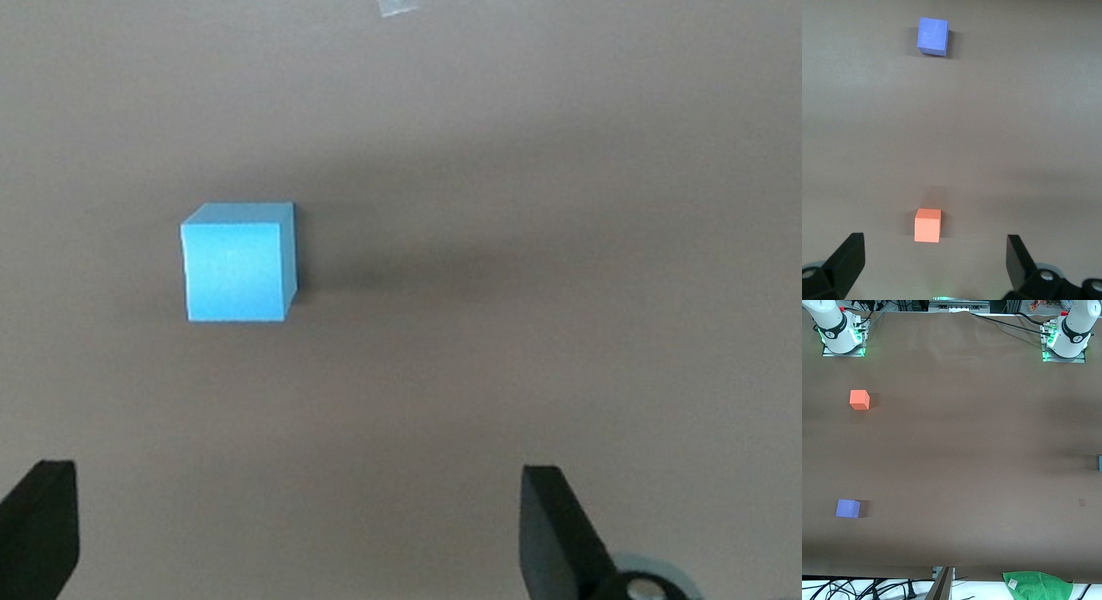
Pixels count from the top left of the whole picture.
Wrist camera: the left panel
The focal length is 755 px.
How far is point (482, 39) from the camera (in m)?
0.468
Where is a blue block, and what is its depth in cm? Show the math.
Pixel: (241, 264)
Opposite edges: (238, 205), (241, 323)
Size in pixels = sqrt((241 - 238)**2 + (323 - 205)**2) = 118 px
Physical size ~ 7.4 cm
Depth = focal length * physical size / size in pixels = 755 * 7.4 / 118 = 47.3 cm
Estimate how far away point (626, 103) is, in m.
0.473
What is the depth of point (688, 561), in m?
0.542
